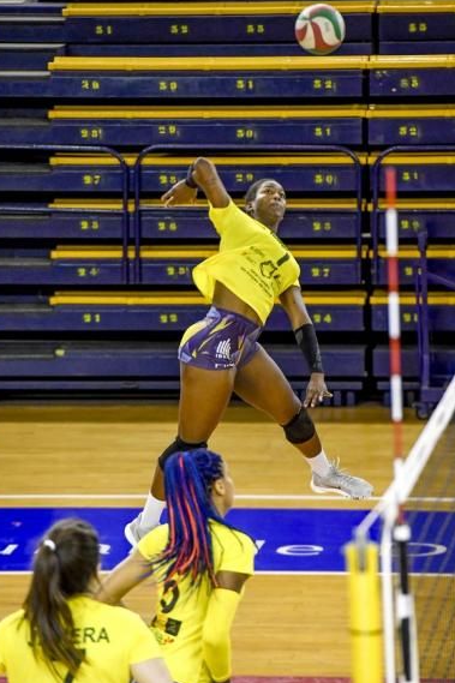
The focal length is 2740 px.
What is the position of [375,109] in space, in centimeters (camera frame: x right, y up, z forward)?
(146, 230, 2712)

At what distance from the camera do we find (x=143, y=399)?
27.2m

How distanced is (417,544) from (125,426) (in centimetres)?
839

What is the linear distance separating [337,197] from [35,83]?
3.26 metres

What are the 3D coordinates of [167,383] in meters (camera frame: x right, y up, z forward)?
(-0.58, -0.40, 26.34)

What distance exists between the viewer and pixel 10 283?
87.9 feet

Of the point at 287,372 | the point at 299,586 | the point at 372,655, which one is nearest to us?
the point at 372,655

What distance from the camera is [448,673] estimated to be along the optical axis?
10.8 meters

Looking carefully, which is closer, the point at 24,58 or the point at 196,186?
the point at 196,186

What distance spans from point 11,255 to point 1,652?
20.4 meters

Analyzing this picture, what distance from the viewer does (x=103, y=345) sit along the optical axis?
27.1 metres

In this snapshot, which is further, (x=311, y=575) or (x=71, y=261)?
(x=71, y=261)

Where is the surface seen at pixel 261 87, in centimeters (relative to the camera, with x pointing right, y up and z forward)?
(34, 254, 2730)

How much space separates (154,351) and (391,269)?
66.8 feet

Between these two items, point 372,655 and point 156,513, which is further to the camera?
point 156,513

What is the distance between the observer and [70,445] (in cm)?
2293

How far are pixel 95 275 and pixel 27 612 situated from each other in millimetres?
19399

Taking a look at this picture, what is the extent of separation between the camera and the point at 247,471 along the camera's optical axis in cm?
2104

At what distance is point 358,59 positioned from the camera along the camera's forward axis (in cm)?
2730

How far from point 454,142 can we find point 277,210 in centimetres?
1035

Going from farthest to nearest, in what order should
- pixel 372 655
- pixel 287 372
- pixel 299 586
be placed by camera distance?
pixel 287 372
pixel 299 586
pixel 372 655

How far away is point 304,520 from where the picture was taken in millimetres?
18392

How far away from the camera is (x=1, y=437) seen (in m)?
23.7
